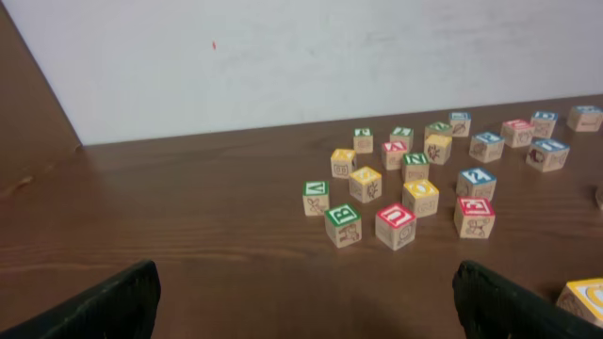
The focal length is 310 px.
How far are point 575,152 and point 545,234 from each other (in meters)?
0.199

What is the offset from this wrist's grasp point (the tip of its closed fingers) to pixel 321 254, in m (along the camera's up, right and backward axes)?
(-0.055, 0.020, -0.224)

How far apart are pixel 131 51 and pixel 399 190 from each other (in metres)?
0.534

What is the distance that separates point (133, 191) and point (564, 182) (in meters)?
0.593

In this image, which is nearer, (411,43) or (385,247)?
(385,247)

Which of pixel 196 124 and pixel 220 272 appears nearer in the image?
pixel 220 272

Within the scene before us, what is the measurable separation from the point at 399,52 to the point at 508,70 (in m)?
0.206

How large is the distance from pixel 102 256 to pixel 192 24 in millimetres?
404

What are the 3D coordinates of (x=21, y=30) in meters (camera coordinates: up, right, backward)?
(0.252, -0.511, -0.549)

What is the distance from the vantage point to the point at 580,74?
1.841 ft

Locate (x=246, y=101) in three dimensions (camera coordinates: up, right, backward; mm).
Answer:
(136, -114, -606)

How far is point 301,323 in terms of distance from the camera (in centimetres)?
25.6

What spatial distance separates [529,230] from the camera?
31.2 cm

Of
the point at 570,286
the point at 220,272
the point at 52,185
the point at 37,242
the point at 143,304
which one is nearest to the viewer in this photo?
the point at 143,304

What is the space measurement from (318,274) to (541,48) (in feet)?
1.872

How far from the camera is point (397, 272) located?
0.288m

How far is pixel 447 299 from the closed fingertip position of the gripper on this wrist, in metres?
0.218

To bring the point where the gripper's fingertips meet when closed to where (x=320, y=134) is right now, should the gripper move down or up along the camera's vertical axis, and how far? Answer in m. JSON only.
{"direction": "up", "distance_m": 0.100}

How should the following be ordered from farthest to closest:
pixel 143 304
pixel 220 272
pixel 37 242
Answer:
pixel 37 242 → pixel 220 272 → pixel 143 304

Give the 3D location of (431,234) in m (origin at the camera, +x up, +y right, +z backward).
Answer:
(-0.069, 0.136, -0.324)

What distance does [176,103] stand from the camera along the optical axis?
61.1 cm

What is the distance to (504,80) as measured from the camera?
56.9 cm

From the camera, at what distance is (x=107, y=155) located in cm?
60.4

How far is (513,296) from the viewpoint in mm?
70

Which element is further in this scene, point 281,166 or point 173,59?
point 173,59

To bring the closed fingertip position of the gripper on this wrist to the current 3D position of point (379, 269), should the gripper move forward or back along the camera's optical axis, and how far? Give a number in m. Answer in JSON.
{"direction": "forward", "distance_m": 0.199}

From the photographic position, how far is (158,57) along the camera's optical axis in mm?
567
